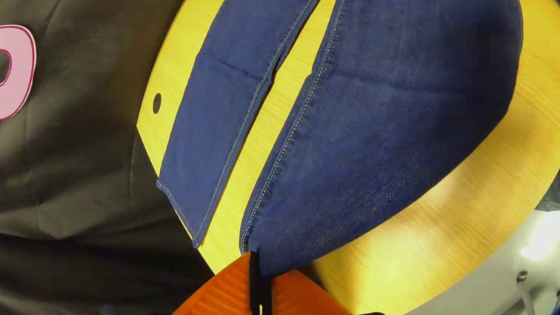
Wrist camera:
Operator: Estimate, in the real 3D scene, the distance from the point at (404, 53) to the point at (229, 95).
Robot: 234 mm.
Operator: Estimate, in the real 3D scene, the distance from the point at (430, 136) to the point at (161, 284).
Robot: 752 mm.
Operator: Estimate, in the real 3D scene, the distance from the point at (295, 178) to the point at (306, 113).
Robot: 69 mm.
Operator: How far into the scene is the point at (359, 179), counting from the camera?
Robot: 176 mm.
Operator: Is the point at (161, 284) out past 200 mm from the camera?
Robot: Yes.
